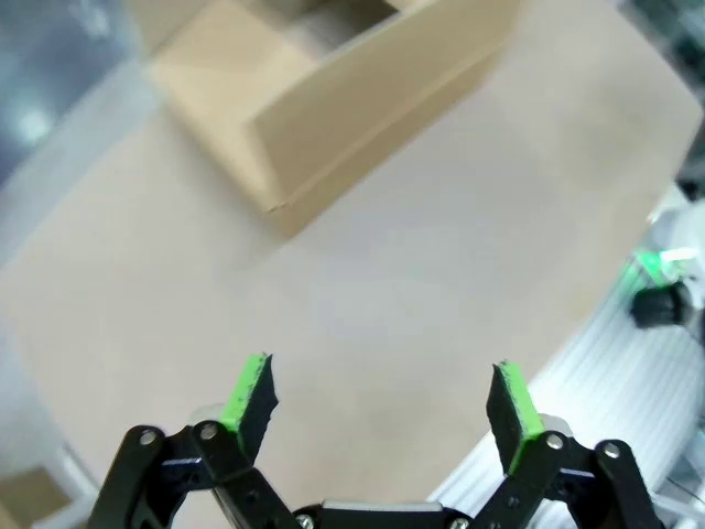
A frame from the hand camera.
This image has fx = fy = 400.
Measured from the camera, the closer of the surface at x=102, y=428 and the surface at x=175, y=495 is the surface at x=175, y=495.
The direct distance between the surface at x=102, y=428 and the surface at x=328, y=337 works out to 30.4 cm.
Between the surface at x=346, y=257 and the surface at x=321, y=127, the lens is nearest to the surface at x=321, y=127.
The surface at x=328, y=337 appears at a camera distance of 43.3 cm.
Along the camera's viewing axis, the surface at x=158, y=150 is 46.4 cm out.
